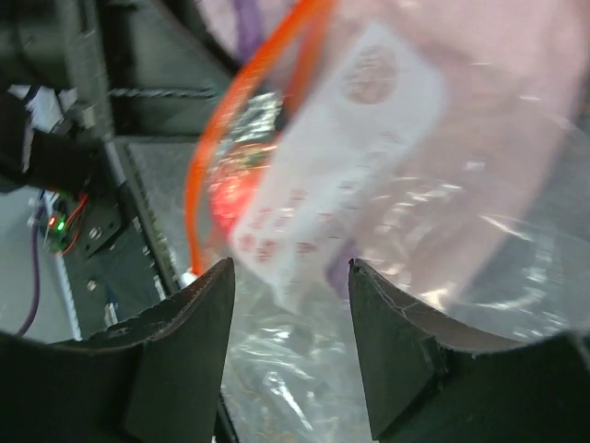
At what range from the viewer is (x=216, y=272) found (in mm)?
124

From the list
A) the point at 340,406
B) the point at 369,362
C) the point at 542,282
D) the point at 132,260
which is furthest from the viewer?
the point at 132,260

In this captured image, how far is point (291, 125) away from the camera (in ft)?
0.58

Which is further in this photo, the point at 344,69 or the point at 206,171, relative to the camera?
the point at 206,171

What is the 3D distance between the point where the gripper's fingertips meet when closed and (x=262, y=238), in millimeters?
34

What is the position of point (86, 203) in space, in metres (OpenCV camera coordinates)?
(-0.228, -0.021, 0.391)

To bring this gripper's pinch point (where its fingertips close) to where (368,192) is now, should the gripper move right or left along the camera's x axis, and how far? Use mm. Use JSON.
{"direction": "right", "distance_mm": 36}

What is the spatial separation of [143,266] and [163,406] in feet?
0.99

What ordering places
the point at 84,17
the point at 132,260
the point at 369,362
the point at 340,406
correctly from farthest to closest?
the point at 132,260 > the point at 340,406 > the point at 84,17 > the point at 369,362

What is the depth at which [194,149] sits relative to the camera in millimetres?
343

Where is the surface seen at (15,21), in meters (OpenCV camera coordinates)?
(-0.141, -0.101, 0.181)

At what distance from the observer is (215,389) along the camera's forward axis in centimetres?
10.9

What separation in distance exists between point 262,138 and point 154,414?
0.456ft

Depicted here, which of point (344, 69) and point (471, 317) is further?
point (471, 317)

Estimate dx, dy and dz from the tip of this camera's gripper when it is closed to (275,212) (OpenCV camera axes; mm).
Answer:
(-8, -22, 33)

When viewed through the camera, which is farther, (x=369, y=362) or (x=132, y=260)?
(x=132, y=260)

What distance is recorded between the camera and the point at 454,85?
21.3cm

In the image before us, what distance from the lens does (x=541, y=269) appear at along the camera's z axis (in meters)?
0.20

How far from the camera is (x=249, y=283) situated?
0.942 ft

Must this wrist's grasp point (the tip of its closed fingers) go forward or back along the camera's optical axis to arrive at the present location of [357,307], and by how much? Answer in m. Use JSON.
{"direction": "back", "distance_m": 0.025}

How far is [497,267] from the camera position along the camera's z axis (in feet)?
0.69

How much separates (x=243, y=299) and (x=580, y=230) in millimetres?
225

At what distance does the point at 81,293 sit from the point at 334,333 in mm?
281

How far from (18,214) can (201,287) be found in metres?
0.49

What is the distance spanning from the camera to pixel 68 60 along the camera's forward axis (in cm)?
17.0

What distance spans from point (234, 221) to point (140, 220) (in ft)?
0.69

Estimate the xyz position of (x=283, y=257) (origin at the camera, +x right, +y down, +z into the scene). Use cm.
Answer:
(-0.6, 1.7, 17.7)
